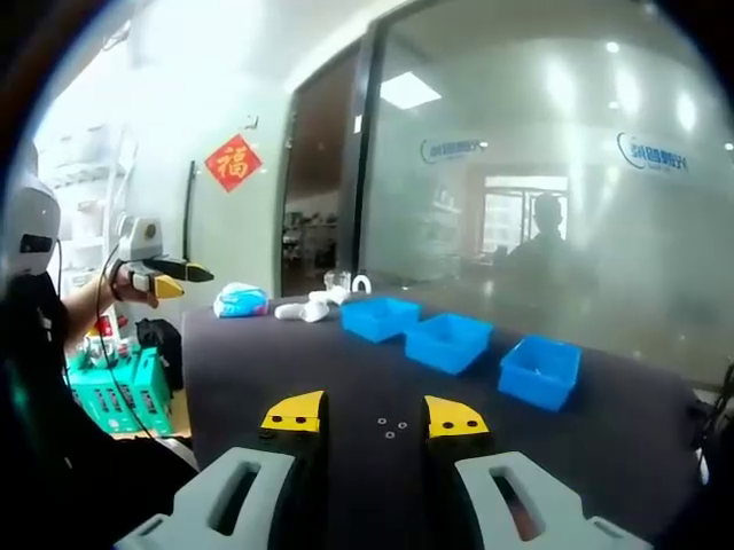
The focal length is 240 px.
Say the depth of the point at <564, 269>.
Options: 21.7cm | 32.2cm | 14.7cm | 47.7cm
47.7cm
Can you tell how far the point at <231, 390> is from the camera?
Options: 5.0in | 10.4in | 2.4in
10.4in
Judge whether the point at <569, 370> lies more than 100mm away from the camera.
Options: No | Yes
Yes
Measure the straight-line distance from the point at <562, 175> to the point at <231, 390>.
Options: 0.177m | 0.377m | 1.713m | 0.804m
0.804m
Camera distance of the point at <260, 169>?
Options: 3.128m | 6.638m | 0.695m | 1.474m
1.474m
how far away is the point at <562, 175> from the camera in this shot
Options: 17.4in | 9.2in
17.4in
